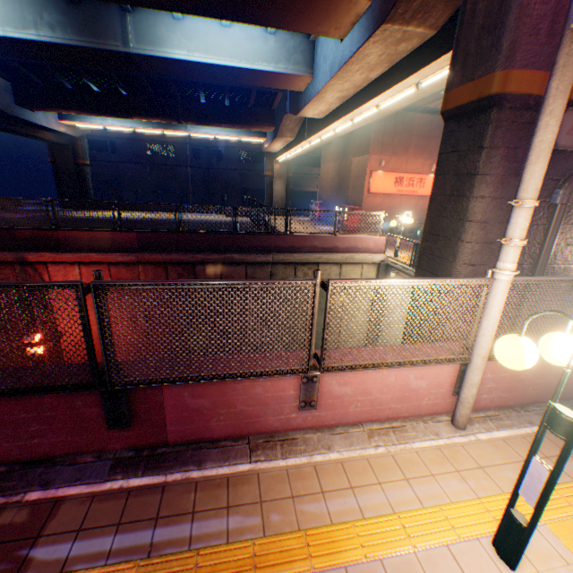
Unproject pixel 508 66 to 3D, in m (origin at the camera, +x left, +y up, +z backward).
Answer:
(-3.43, 3.39, -4.42)

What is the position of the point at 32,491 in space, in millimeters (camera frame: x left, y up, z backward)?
(2701, -2177, -3049)

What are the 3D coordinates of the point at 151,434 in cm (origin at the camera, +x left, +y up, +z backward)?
(166, -183, -353)

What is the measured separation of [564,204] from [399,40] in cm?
584

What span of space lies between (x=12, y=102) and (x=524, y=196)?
28513 millimetres

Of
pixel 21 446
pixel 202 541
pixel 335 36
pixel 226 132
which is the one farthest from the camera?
pixel 226 132

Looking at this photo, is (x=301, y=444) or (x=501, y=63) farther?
(x=501, y=63)

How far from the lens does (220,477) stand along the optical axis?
3291mm

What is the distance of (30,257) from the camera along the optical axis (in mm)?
11875

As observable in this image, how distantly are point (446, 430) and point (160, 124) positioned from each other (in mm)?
30495

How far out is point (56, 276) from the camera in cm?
1244

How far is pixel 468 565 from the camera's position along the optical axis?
2.62m

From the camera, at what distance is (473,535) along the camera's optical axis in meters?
2.85

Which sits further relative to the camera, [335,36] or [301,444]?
[335,36]

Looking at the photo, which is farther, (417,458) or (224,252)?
(224,252)

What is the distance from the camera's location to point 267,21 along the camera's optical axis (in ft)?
27.4

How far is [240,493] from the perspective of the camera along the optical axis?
3129mm

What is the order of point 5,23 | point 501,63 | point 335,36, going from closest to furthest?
1. point 501,63
2. point 335,36
3. point 5,23

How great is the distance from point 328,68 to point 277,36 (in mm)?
3114

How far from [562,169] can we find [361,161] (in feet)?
62.1

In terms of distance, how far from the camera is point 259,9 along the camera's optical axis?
7.84m

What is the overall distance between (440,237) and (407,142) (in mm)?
19359

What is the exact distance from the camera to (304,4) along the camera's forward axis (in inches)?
296
